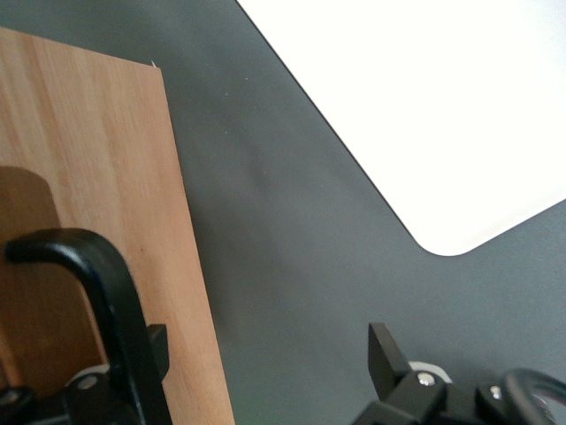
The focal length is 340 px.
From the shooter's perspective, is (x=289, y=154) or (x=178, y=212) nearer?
(x=178, y=212)

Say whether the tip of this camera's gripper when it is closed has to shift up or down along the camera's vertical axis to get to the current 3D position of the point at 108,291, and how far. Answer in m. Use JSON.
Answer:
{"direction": "up", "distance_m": 0.030}

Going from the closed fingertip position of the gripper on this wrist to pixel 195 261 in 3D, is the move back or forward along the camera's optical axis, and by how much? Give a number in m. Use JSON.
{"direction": "forward", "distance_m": 0.073}

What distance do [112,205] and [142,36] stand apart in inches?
11.13

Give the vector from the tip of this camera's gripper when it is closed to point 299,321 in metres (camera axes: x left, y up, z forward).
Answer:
(-0.024, -0.075, 0.247)

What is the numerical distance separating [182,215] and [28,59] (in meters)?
0.115

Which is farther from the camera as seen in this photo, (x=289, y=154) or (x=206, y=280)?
(x=206, y=280)

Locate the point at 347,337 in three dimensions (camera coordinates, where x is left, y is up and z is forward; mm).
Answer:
(-69, -144, 391)

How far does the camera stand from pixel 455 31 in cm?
28.3

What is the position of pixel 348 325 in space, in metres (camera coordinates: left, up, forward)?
(-0.069, -0.128, 0.387)

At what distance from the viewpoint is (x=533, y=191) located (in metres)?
0.300

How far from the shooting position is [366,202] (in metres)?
0.343

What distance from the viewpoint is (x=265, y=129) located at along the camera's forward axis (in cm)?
35.0

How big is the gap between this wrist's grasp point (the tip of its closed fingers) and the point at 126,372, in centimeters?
6.3

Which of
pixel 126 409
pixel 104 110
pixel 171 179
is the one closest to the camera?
pixel 126 409

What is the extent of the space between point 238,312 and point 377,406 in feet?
1.182

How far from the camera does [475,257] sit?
33.0 centimetres

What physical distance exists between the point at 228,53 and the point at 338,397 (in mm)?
414

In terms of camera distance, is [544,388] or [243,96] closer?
[544,388]

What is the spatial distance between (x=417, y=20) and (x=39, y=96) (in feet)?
0.943

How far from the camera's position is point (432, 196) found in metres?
0.323

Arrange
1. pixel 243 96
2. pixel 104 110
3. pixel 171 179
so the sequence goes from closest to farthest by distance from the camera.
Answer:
pixel 104 110
pixel 171 179
pixel 243 96

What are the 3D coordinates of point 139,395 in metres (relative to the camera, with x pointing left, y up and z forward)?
(0.050, -0.061, 0.113)

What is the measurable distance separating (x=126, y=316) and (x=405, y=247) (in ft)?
0.964

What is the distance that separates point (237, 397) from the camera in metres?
0.459

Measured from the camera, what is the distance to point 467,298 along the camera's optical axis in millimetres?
343

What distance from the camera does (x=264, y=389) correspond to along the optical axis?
1.456ft
